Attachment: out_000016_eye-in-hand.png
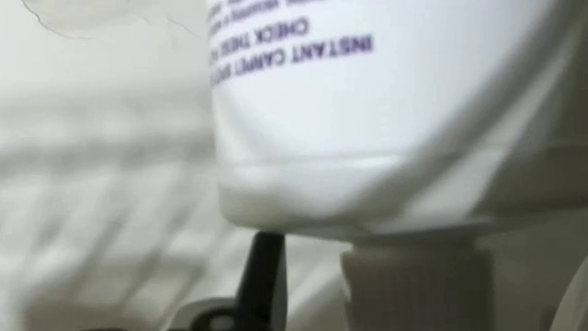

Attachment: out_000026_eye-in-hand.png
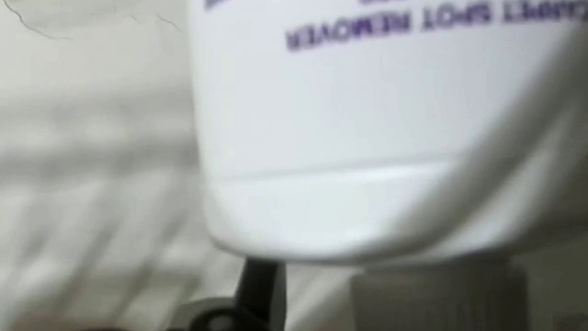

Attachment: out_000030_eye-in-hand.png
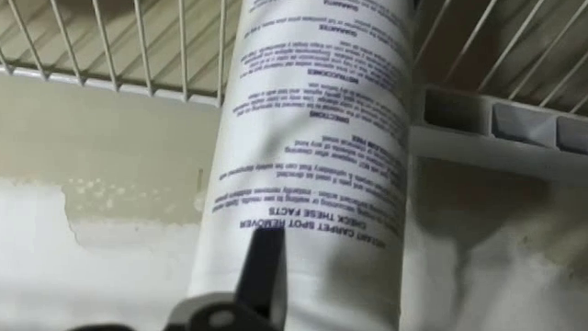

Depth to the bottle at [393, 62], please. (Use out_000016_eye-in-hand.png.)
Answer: ~10.3 cm
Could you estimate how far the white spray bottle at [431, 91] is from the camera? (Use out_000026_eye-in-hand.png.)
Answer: ~8.4 cm
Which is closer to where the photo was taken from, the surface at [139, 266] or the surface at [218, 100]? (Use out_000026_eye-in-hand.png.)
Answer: the surface at [218, 100]
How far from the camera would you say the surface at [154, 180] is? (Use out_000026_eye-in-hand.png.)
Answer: ~35.0 cm
